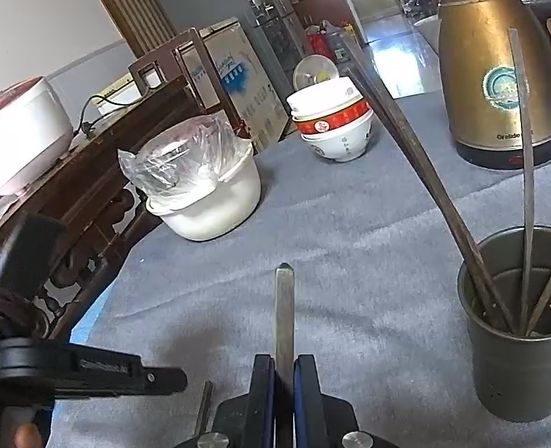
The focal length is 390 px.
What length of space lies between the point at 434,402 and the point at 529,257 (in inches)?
4.71

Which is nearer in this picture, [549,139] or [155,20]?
[549,139]

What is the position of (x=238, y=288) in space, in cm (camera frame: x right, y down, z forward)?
(-4.3, 7.4, 44.7)

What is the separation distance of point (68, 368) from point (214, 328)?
0.266 m

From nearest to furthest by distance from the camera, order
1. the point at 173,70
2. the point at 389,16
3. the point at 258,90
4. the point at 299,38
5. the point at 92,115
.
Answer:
the point at 173,70, the point at 92,115, the point at 258,90, the point at 299,38, the point at 389,16

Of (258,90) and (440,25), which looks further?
(258,90)

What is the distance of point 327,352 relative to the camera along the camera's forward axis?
1.033ft

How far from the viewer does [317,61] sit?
2.476m

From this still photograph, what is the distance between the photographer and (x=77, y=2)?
193.1cm

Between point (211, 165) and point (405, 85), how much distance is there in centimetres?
253.6

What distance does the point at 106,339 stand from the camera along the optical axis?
47.7 cm

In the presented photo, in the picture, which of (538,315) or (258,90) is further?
(258,90)

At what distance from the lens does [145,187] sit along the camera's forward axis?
1.757ft

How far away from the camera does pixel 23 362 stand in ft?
0.442

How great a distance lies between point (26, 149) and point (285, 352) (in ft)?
2.220

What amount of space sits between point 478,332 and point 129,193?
2.308ft

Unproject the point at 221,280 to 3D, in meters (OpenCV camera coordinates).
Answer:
(-0.066, 0.068, 0.476)

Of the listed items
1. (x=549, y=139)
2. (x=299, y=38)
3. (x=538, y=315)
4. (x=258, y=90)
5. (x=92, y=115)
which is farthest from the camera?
(x=299, y=38)

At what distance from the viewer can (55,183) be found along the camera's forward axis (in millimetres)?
580

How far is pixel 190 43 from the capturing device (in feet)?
5.083

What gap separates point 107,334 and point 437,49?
0.558 m

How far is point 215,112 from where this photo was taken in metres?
1.638

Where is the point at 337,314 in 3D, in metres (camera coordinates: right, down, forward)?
(0.056, 0.082, 0.347)
